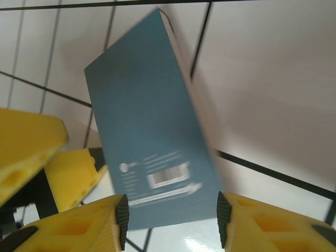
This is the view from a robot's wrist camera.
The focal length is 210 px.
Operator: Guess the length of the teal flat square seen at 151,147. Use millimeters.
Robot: 147
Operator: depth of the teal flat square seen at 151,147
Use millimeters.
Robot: 148
